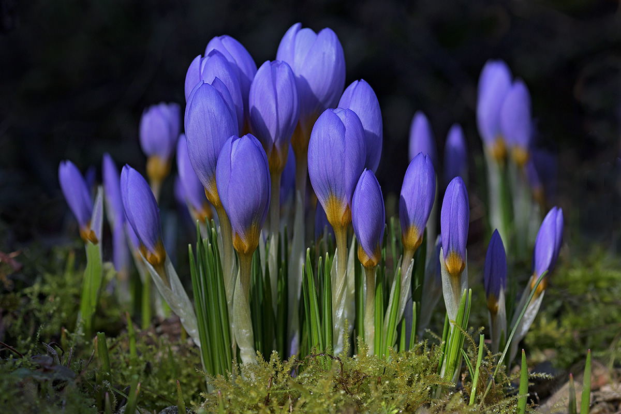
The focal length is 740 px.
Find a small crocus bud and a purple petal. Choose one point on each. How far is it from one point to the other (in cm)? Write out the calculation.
Small crocus bud: pixel (207, 134), depth: about 30.5 cm
Purple petal: pixel (367, 117), depth: about 32.2 cm
Offset across the image: about 6.8 cm
Depth offset = 32.2 - 30.5 = 1.7 cm
Straight-line distance = sqrt(offset across the image^2 + depth offset^2) = sqrt(6.8^2 + 1.7^2) = 7.0 cm
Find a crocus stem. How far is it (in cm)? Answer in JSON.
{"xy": [244, 311], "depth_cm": 32.1}
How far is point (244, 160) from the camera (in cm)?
29.5
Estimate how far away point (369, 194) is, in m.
0.303
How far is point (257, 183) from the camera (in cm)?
29.9
